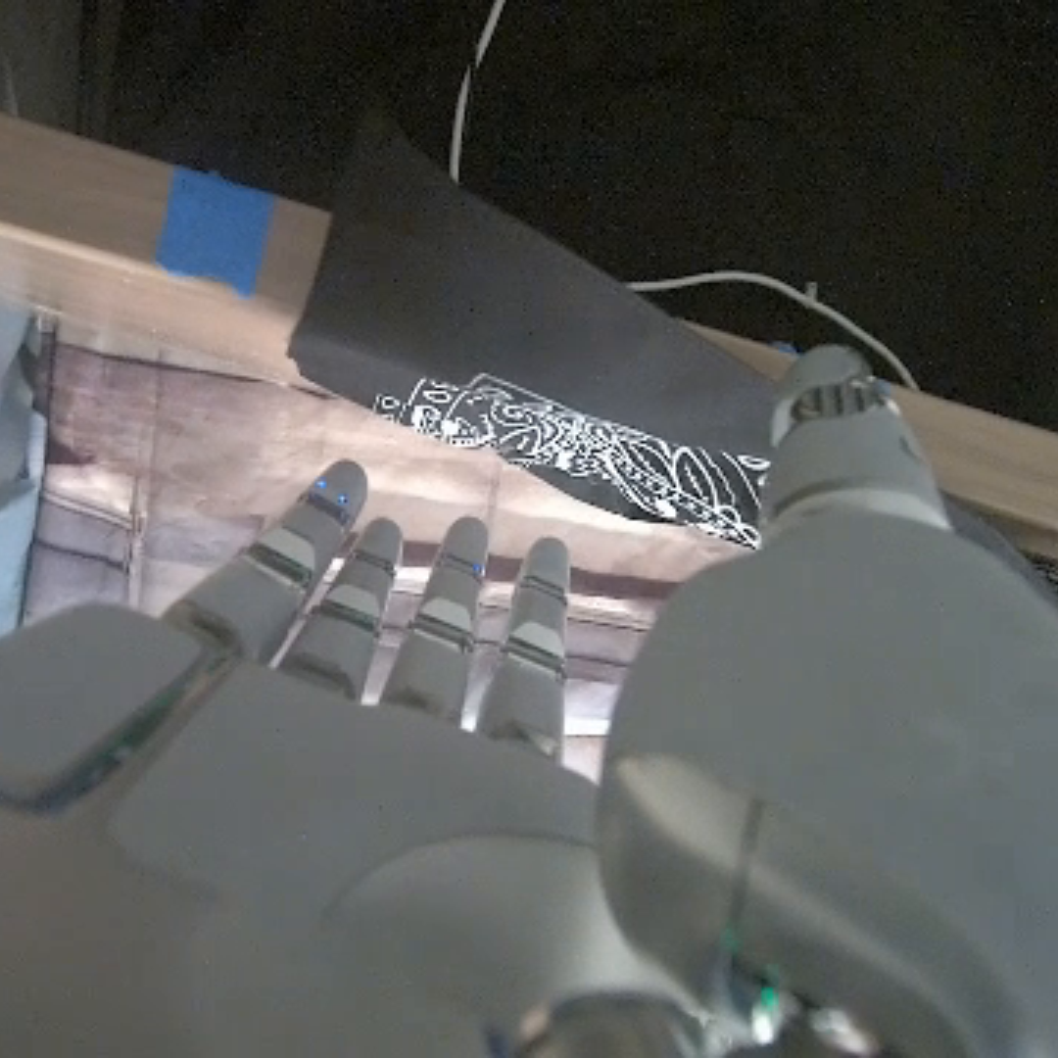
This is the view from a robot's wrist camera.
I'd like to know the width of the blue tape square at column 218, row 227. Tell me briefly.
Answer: Best guess: 2.5 cm.
